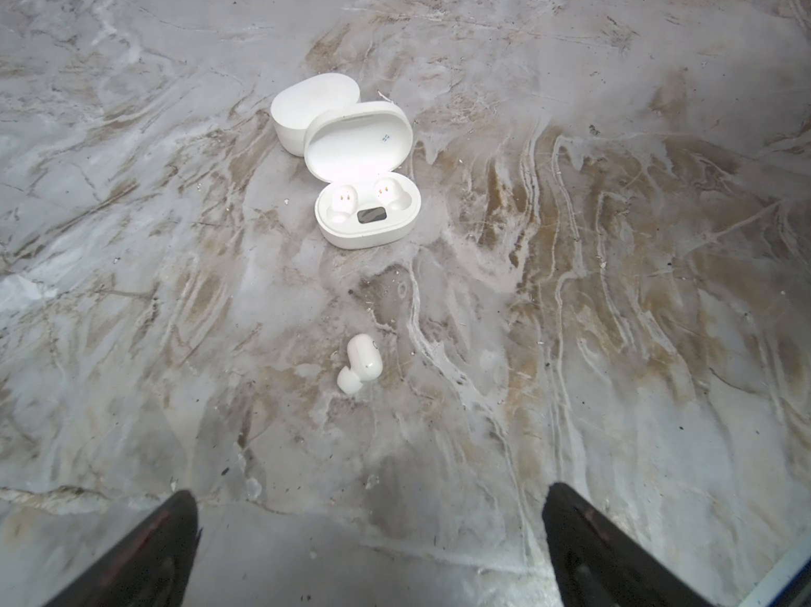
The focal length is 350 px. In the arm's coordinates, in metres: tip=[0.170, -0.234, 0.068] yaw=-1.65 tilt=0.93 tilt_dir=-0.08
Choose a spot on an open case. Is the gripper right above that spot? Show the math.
Open case: at (363, 240)
Going straight down, the gripper lands at: (365, 509)
Gap right in the picture ≈ -0.001 m
Gap up in the picture ≈ 0.121 m
Picture right, in the arm's axes = (cos(yaw), sin(yaw)) = (cos(-1.65), sin(-1.65)) = (-0.079, -0.997)
Picture up, in the arm's axes = (-sin(yaw), cos(yaw)) = (0.997, -0.079)
Move = gap right * picture right + gap up * picture up = -0.001 * (-0.079, -0.997) + 0.121 * (0.997, -0.079) = (0.121, -0.009) m
New position = tip + move = (0.170, -0.234) + (0.121, -0.009) = (0.291, -0.243) m
Length of the move = sqrt(0.121^2 + (-0.009)^2) = 0.121 m
Lined up (within 0.02 m)? 0.121 >= 0.02, so no
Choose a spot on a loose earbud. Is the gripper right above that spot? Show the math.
Loose earbud: at (360, 363)
Going straight down, the gripper lands at: (365, 509)
Gap right in the picture ≈ -0.001 m
Gap up in the picture ≈ 0.056 m
Picture right, in the arm's axes = (cos(yaw), sin(yaw)) = (cos(-1.65), sin(-1.65)) = (-0.079, -0.997)
Picture up, in the arm's axes = (-sin(yaw), cos(yaw)) = (0.997, -0.079)
Move = gap right * picture right + gap up * picture up = -0.001 * (-0.079, -0.997) + 0.056 * (0.997, -0.079) = (0.056, -0.003) m
New position = tip + move = (0.170, -0.234) + (0.056, -0.003) = (0.226, -0.237) m
Length of the move = sqrt(0.056^2 + (-0.003)^2) = 0.056 m
Lined up (within 0.02 m)? 0.056 >= 0.02, so no
